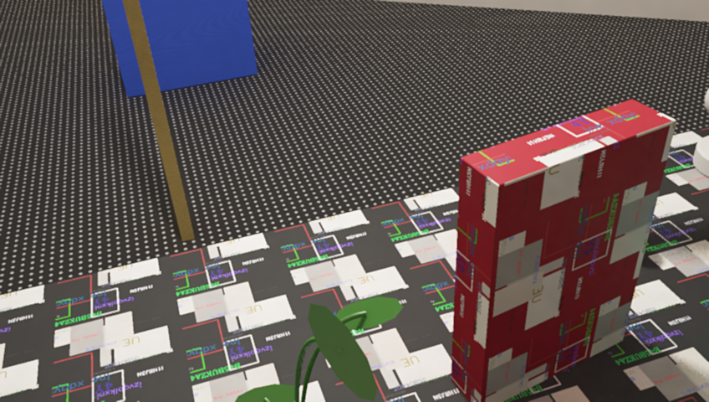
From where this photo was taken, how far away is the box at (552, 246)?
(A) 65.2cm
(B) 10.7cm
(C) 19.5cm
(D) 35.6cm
A
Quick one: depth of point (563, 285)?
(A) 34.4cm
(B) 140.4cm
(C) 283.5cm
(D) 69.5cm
D
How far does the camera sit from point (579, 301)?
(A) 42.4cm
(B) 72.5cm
B
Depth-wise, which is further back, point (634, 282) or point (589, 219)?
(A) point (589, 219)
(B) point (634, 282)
B
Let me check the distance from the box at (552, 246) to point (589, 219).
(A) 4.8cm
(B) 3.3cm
A
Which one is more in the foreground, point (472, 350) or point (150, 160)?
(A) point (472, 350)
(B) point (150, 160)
A
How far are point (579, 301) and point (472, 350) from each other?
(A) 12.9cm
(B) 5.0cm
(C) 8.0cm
A
